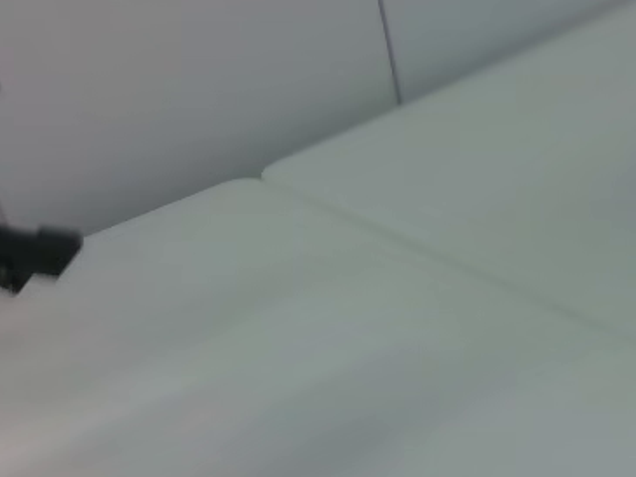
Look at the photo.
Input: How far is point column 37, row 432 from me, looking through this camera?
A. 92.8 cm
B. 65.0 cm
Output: B
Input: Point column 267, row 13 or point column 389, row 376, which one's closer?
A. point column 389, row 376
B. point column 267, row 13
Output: A
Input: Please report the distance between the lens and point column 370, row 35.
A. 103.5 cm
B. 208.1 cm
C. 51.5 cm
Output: A
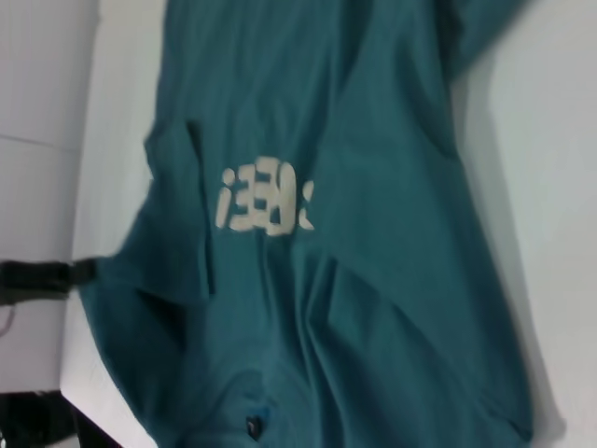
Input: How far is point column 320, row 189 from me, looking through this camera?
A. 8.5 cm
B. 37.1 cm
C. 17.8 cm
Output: B
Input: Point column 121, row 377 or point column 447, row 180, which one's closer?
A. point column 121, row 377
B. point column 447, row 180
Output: B
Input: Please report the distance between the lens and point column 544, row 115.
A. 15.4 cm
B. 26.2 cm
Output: B
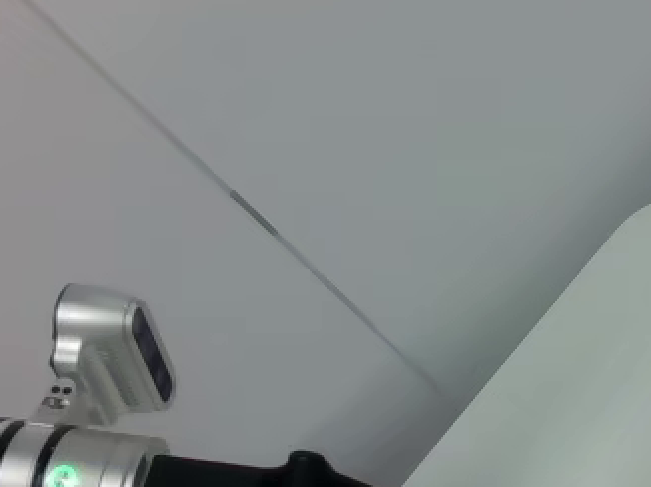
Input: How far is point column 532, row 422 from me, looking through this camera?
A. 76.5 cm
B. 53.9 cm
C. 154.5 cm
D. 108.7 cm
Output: A
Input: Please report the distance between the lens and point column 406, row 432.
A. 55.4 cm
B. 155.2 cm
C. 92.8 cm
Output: C
